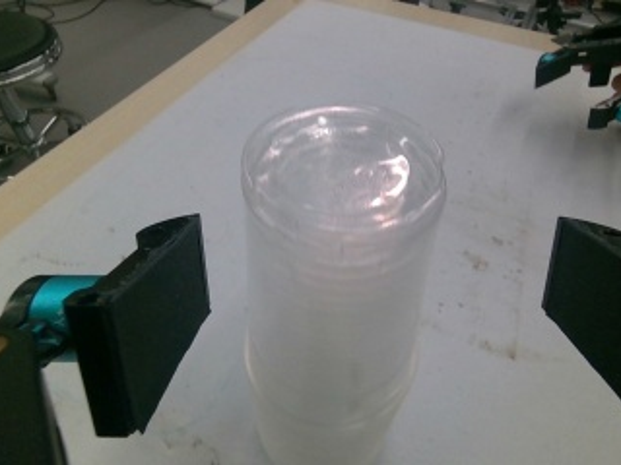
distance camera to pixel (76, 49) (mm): 1801
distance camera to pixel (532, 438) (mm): 229
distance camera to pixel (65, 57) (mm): 1752
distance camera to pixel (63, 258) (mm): 309
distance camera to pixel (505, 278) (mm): 303
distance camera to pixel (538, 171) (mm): 386
